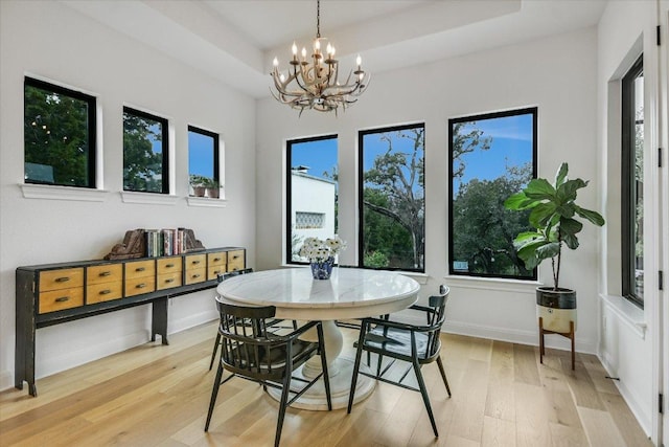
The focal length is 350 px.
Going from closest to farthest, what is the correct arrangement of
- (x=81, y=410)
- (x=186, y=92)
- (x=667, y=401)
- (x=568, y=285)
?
(x=667, y=401) < (x=81, y=410) < (x=568, y=285) < (x=186, y=92)

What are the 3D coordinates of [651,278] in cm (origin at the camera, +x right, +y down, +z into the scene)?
(184, 32, 203)

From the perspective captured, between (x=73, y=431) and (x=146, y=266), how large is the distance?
1479 millimetres

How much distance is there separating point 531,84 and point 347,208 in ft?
7.87

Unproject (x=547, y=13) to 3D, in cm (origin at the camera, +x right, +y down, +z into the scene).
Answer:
(190, -187, 311)

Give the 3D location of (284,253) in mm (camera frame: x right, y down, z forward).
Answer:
(-712, 435, 4996)

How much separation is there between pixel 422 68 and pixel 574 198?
218cm

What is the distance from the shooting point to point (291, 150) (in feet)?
16.6

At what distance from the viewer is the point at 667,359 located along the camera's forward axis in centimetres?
188

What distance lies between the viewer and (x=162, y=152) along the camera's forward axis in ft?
12.9

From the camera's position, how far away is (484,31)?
11.1 feet

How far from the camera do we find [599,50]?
10.5 feet

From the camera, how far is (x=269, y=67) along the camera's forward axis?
4344 millimetres

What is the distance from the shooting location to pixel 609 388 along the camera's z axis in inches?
101

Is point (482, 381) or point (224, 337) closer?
point (224, 337)

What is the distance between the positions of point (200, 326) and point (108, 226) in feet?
5.15

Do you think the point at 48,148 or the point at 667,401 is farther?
the point at 48,148

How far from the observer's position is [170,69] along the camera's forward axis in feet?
12.8

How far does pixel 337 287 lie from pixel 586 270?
249 centimetres

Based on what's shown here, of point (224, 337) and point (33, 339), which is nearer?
point (224, 337)

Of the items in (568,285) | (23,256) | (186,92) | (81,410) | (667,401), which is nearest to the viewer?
(667,401)

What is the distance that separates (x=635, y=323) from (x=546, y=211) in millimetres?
1050

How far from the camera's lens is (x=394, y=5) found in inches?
137
